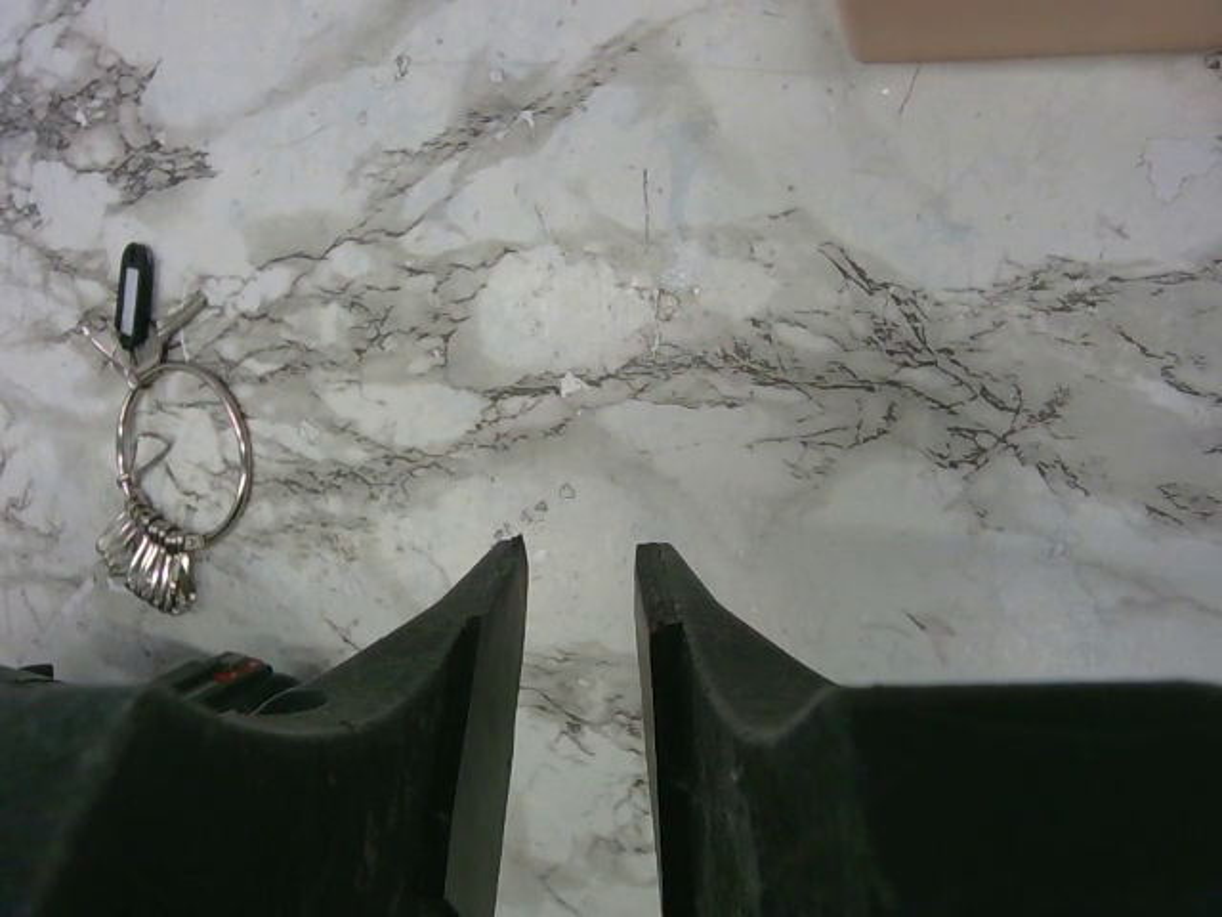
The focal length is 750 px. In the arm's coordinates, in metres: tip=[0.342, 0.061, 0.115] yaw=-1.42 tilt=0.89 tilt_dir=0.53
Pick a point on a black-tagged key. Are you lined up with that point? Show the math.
Black-tagged key: at (134, 314)
Where the gripper would land if it went straight down: (719, 496)
Offset right in the picture ≈ -0.266 m
Offset up in the picture ≈ 0.071 m
Picture right, in the arm's axes = (cos(yaw), sin(yaw)) = (cos(-1.42), sin(-1.42)) = (0.150, -0.989)
Picture up, in the arm's axes = (-sin(yaw), cos(yaw)) = (0.989, 0.150)
Move = offset right * picture right + offset up * picture up = -0.266 * (0.150, -0.989) + 0.071 * (0.989, 0.150) = (0.030, 0.274) m
New position = tip + move = (0.342, 0.061) + (0.030, 0.274) = (0.372, 0.335) m
Length of the move = sqrt(0.030^2 + 0.274^2) = 0.276 m
Lined up (within 0.02 m)? 0.276 >= 0.02, so no
